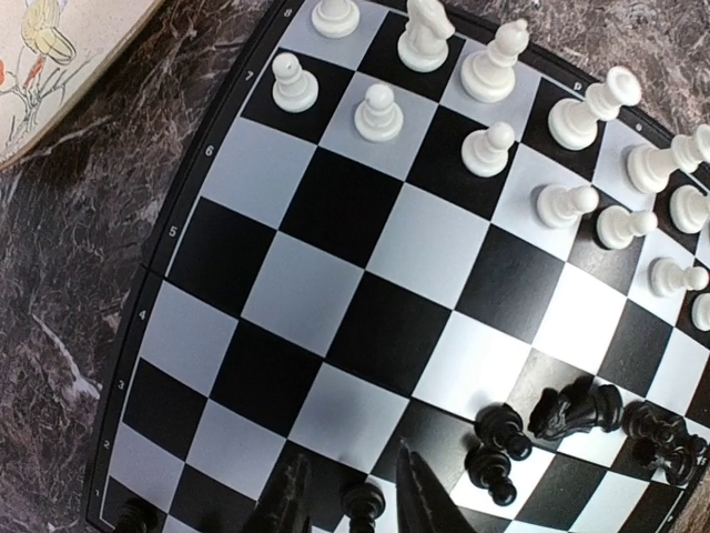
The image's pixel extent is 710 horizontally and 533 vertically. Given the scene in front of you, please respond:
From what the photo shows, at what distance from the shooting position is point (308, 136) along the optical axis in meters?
0.124

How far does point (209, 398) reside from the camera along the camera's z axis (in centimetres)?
12.5

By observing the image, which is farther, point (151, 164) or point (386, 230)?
point (151, 164)

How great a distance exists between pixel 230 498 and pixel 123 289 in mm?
97

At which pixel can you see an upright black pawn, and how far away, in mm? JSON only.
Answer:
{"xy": [364, 505], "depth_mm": 114}

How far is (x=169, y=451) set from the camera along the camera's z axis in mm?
126

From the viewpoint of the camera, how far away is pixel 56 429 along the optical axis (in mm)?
148

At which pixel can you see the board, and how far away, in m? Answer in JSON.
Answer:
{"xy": [333, 205], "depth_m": 0.123}

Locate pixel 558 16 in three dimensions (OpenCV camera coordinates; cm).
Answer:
(10.1, -12.0, 13.4)

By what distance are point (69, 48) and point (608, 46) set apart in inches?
10.70

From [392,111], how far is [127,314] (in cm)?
11.9

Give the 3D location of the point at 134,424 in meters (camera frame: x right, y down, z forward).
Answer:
(-0.084, 0.062, 0.127)

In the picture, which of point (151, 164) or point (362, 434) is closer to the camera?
point (362, 434)

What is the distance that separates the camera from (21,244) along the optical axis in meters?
0.149

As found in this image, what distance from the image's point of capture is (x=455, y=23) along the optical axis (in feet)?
0.396

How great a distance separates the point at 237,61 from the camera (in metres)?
0.127

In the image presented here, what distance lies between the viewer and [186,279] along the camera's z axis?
0.126m

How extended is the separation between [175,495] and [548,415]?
146mm
